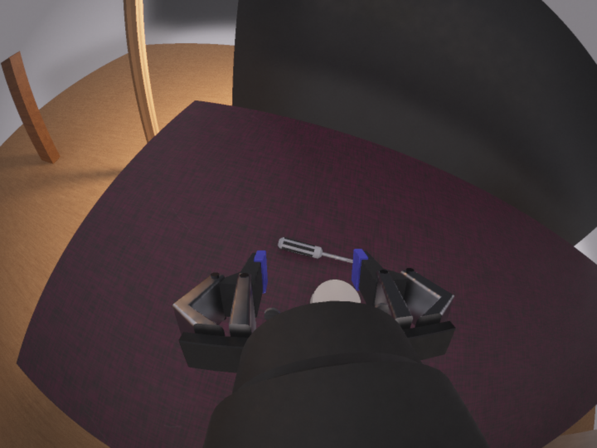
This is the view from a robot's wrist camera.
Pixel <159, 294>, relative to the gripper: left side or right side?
Left.
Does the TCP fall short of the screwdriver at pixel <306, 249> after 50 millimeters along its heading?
yes
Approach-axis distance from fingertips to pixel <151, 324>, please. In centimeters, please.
Around 2.5 centimeters to go.
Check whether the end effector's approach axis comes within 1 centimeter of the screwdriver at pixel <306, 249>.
no
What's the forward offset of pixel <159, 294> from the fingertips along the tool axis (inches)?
Around 2.0 inches forward.
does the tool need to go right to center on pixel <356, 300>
yes
